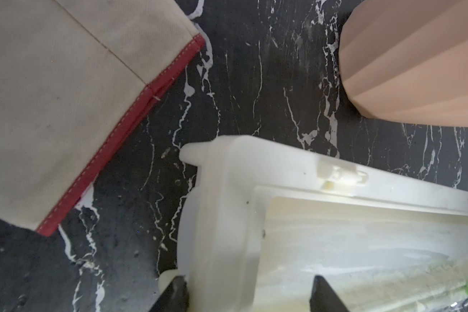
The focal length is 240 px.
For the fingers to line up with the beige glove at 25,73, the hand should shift 10.0 centimeters left.
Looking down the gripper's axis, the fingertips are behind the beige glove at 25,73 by 4.9 centimeters.
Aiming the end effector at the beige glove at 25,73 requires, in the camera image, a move up.
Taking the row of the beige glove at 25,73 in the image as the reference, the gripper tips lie below it.
